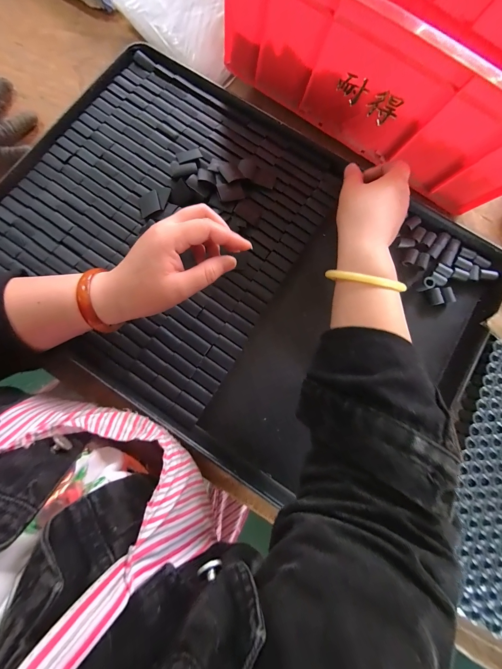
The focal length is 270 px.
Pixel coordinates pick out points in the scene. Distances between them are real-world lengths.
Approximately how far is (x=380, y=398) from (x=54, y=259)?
14.51 inches

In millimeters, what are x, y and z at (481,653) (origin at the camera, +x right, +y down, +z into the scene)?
(244, 329, 369)

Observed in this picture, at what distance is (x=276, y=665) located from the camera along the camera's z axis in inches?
5.93

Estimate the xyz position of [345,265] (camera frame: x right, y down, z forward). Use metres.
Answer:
(0.086, -0.070, 0.253)

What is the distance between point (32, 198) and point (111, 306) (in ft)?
0.747

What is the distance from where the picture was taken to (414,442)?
0.639 ft

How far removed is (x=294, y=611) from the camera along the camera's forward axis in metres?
0.163

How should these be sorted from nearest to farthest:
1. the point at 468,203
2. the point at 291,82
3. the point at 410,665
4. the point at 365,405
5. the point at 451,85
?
the point at 410,665
the point at 365,405
the point at 451,85
the point at 291,82
the point at 468,203

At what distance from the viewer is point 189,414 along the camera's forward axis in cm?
32.1

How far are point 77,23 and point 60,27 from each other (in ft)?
0.088

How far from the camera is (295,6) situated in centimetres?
22.7

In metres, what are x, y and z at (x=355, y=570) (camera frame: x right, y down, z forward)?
(0.053, 0.119, 0.169)

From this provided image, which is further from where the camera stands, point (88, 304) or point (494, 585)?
point (494, 585)

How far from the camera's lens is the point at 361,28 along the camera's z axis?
224 millimetres

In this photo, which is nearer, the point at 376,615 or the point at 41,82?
the point at 376,615

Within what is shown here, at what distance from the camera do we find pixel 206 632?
15.5cm

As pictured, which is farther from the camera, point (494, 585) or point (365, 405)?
point (494, 585)

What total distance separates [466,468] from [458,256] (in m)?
0.244

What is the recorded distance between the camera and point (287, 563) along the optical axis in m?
0.184

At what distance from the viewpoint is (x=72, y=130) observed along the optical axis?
311mm

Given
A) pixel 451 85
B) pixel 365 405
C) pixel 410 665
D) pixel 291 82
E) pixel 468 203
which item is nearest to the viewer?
pixel 410 665

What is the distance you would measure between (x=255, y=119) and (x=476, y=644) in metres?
0.668

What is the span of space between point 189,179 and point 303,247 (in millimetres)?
164
